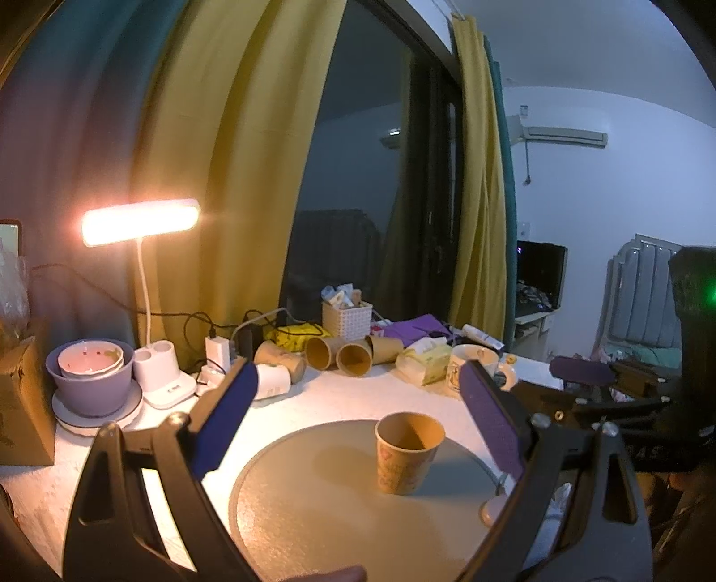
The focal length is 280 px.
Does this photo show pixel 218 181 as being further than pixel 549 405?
Yes

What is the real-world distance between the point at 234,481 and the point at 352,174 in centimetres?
100.8

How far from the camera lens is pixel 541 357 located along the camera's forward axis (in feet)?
5.606

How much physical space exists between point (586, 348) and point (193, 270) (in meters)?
2.559

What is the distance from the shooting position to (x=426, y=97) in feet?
3.870

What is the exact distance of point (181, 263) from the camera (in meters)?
0.429

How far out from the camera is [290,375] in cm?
48.3

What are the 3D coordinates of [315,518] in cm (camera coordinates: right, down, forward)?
(-4.2, 23.6, 20.7)

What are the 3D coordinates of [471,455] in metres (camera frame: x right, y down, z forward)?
(0.163, 0.234, 0.311)

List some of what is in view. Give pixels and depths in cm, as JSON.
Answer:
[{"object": "round grey mat", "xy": [313, 501], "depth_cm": 23.2}, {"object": "brown paper cup", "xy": [405, 452], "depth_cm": 22.6}]

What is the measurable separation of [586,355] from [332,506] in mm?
2406

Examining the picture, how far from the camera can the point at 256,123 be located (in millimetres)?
432

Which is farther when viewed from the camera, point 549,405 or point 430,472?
point 430,472

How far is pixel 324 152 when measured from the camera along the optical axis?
82.4cm

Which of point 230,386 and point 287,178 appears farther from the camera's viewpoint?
point 287,178

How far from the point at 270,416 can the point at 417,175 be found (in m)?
1.249

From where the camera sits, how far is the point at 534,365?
0.593 metres

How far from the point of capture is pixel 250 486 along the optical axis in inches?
9.35
